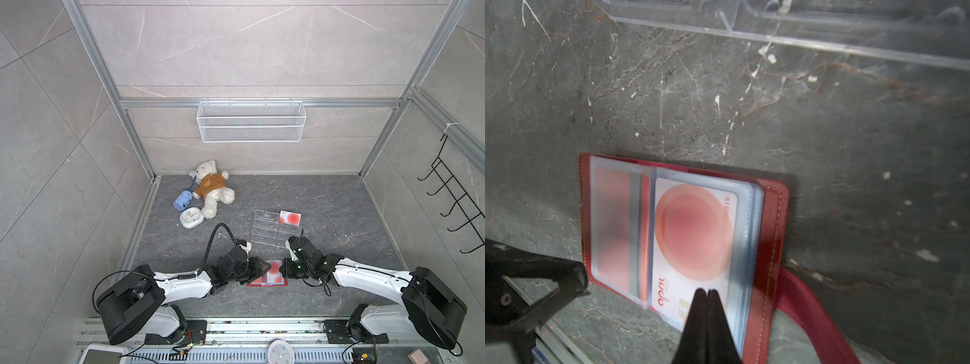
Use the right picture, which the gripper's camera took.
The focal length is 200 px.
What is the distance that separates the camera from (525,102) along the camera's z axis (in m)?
0.203

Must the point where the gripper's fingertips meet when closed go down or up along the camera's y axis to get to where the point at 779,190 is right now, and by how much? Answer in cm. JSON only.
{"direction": "up", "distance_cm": 4.7}

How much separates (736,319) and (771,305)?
0.84 inches

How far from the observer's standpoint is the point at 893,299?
0.301 ft

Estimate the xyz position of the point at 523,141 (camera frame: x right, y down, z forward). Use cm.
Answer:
(-23.9, -4.4, 21.6)

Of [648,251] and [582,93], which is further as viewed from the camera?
[582,93]

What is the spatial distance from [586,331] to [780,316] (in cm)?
21.0

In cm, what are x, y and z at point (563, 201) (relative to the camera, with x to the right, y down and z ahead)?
(-16.6, 1.9, 19.0)

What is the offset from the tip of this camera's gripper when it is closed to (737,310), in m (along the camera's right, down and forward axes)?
(0.016, 0.014, 0.017)

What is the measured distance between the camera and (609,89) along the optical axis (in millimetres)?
147

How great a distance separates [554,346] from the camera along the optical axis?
0.234 m

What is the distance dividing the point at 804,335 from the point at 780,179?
75mm

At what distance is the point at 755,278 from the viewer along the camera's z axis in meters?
0.107

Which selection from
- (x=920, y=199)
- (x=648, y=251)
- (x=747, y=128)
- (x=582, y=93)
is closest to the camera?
(x=920, y=199)

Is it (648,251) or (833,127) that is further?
(648,251)

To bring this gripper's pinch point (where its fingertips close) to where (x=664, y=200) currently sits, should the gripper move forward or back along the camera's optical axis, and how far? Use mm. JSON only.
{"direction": "forward", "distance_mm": 27}

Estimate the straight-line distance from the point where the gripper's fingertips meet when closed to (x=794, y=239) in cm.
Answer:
5.1

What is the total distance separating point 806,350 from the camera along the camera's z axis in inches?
4.26

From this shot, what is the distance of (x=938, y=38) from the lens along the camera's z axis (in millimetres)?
78

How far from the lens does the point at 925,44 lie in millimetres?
80

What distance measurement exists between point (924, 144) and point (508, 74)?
370 mm

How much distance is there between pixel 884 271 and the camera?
9.2 cm

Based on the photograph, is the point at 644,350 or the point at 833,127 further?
the point at 644,350

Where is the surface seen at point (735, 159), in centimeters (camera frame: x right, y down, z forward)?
(0.3, -1.1, 11.3)

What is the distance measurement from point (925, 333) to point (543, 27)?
1.070 feet

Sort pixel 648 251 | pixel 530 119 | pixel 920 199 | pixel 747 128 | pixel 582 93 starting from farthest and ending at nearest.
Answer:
1. pixel 530 119
2. pixel 582 93
3. pixel 648 251
4. pixel 747 128
5. pixel 920 199

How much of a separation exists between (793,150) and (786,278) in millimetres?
58
